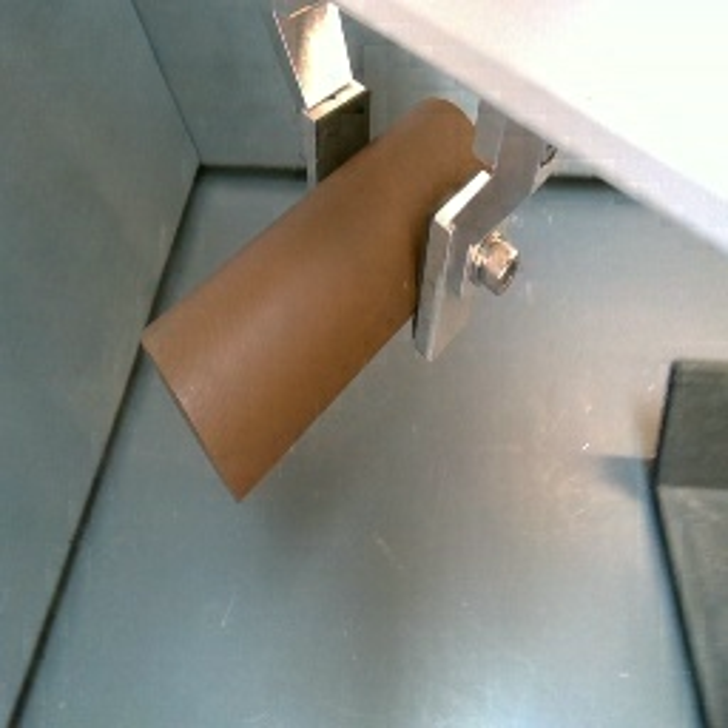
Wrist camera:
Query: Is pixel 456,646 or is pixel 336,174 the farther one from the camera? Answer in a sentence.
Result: Depth comparison of pixel 456,646 and pixel 336,174: the farther is pixel 456,646.
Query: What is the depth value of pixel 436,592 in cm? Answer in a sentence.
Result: The image puts pixel 436,592 at a depth of 18.1cm.
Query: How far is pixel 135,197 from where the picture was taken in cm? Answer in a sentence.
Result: Pixel 135,197 sits 24.9cm from the camera.
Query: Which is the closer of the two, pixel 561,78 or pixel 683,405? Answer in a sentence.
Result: Comparing pixel 561,78 with pixel 683,405, the nearer to the camera is pixel 561,78.
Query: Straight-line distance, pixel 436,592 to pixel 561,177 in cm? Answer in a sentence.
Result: Pixel 561,177 lies at a distance from pixel 436,592 of about 20.7cm.
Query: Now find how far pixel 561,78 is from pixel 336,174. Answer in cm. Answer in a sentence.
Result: Taking depth into account, pixel 336,174 and pixel 561,78 are 9.3cm apart.
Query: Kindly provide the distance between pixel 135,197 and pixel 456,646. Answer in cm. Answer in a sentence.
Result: Going straight from pixel 135,197 to pixel 456,646 covers 23.7cm.
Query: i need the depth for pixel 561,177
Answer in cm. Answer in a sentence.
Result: From the lens, pixel 561,177 is about 27.6cm away.
